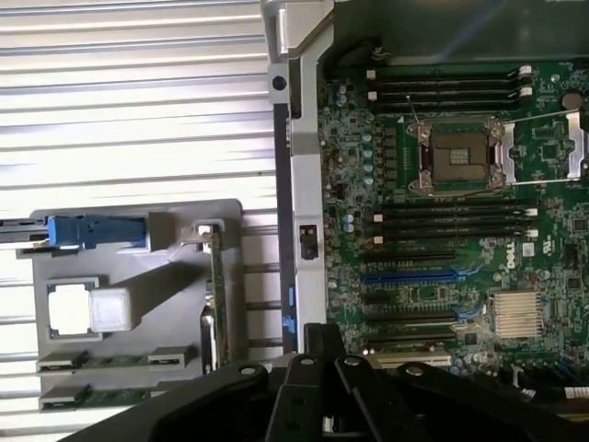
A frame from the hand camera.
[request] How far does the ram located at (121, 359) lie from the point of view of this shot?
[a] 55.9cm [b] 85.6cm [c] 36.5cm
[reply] c
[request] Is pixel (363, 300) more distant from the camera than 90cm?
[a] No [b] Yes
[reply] a
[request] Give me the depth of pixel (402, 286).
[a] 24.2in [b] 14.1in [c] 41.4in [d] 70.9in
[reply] b
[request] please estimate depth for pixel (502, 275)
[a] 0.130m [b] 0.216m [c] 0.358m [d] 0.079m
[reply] c
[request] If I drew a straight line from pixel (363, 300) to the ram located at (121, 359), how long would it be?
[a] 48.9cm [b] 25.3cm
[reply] b
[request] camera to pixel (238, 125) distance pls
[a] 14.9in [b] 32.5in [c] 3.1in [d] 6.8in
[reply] a
